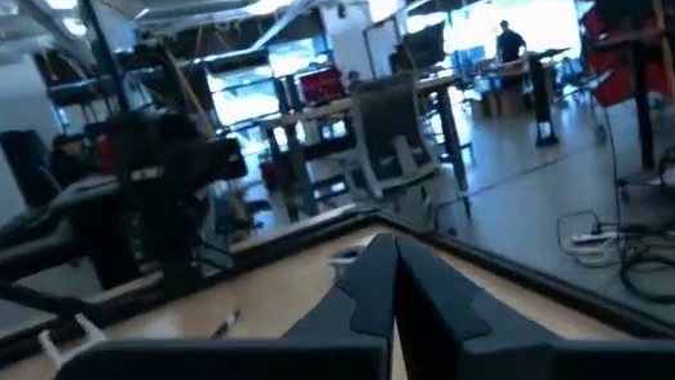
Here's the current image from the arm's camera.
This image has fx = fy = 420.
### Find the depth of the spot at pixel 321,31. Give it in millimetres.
about 4869 mm

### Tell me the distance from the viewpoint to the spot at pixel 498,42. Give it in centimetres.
about 456.3 cm

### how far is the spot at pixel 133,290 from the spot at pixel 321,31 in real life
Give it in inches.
about 181.7 in

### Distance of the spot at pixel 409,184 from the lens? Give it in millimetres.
about 2509 mm

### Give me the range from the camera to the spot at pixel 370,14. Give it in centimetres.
about 489.5 cm

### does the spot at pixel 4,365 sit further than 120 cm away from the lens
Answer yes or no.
no

